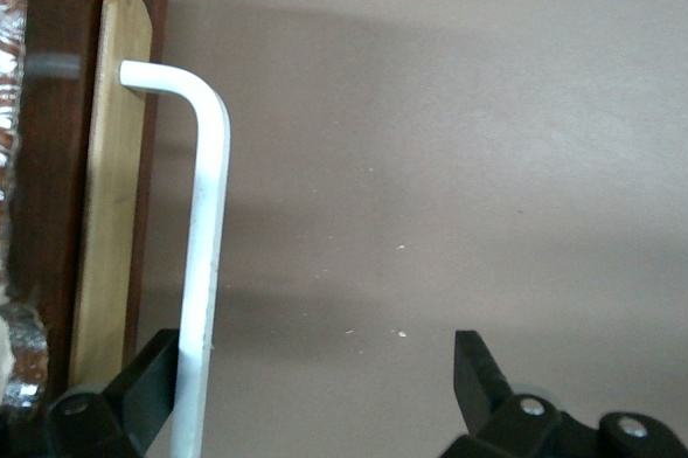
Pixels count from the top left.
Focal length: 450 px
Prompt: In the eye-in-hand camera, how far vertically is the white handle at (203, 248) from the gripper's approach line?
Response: 1.8 inches up

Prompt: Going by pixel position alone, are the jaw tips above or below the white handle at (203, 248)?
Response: below

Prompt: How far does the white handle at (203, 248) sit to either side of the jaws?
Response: 1.3 inches left

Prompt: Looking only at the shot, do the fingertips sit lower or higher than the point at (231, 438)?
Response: higher

